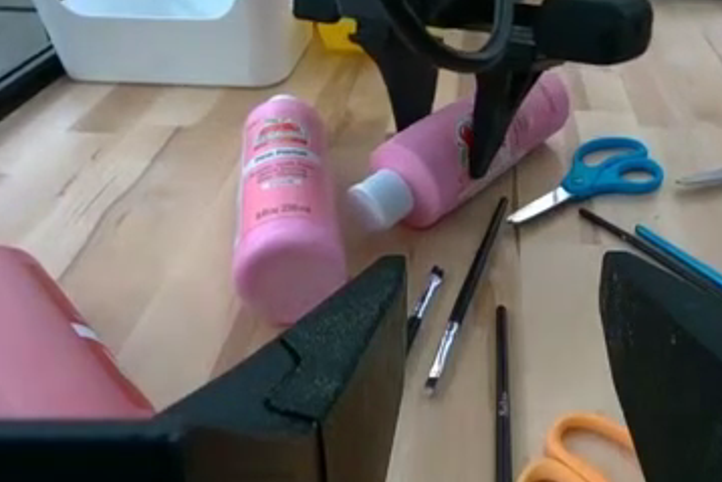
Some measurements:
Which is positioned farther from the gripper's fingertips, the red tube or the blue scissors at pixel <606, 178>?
the blue scissors
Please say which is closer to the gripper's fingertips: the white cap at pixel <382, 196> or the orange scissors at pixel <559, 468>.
the orange scissors
